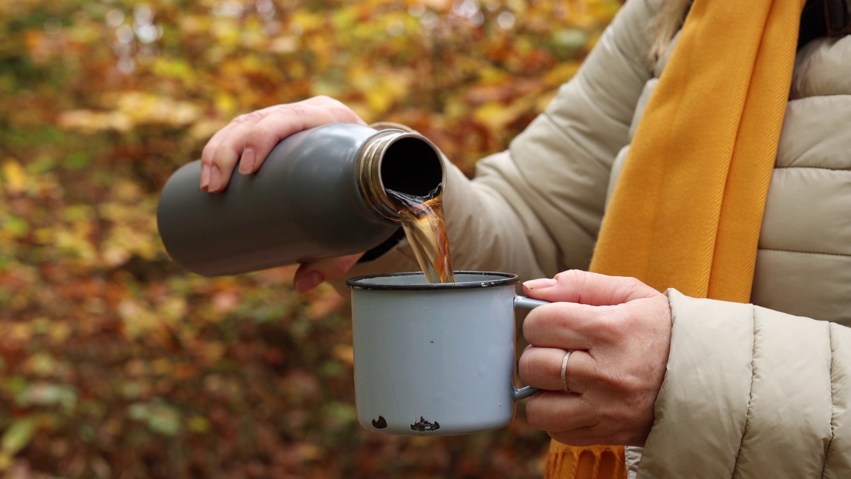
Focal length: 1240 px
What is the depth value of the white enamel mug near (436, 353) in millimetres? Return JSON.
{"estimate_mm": 581}
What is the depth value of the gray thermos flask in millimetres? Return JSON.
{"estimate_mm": 672}
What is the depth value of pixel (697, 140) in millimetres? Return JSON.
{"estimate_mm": 724}
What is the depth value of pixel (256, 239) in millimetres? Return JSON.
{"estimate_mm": 703}
